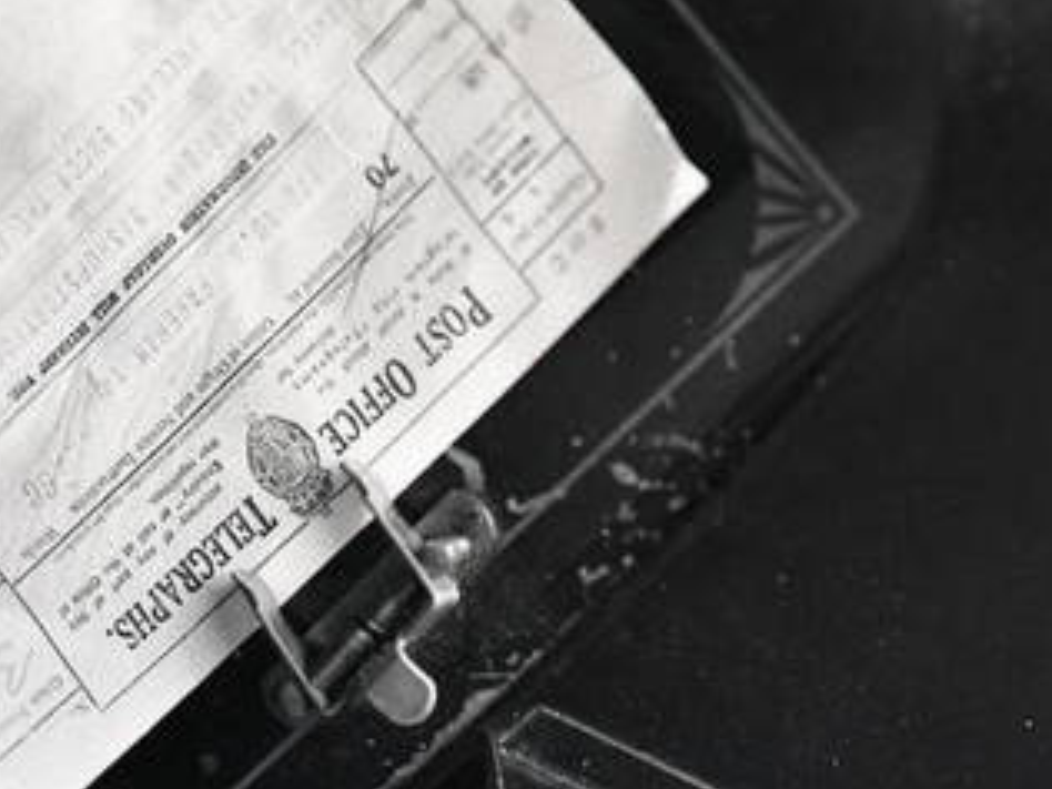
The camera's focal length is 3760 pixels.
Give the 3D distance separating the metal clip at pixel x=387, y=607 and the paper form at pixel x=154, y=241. Around 8.5 cm.
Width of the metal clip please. Around 6.0 cm.
